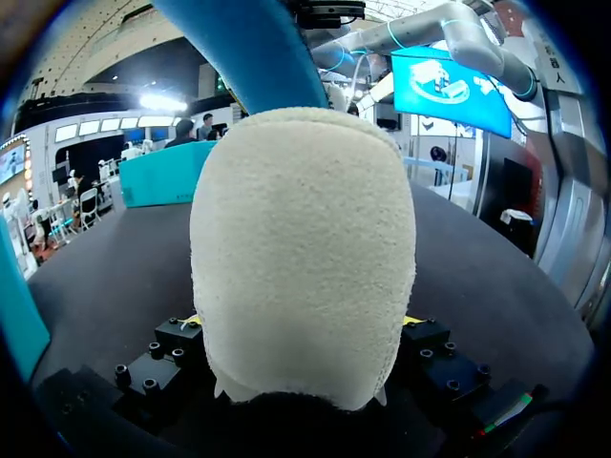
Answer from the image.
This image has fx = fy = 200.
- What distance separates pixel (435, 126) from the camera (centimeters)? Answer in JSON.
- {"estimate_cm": 291.9}
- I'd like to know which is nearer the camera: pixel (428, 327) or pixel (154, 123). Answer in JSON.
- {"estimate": "pixel (428, 327)"}
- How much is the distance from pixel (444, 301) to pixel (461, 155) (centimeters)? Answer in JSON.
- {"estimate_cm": 347.5}
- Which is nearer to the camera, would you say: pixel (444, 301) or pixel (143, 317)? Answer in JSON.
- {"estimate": "pixel (143, 317)"}
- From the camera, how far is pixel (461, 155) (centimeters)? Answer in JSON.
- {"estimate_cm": 230.1}
